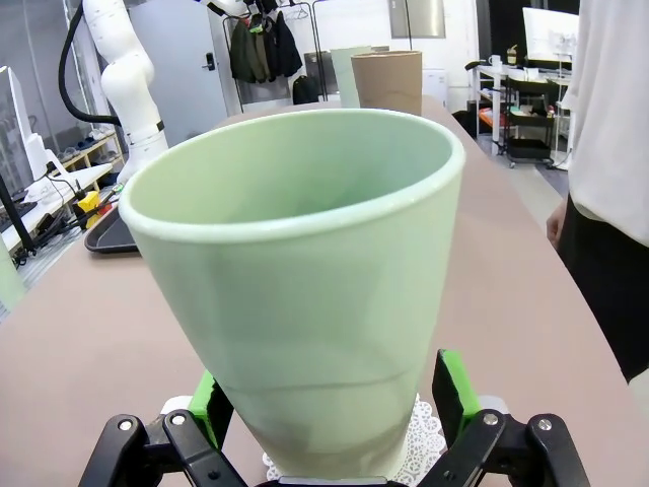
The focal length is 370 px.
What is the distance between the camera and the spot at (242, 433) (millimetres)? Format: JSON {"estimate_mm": 193}
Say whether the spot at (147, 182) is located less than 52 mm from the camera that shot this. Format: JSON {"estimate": false}
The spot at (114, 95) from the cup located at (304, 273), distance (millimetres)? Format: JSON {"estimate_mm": 948}
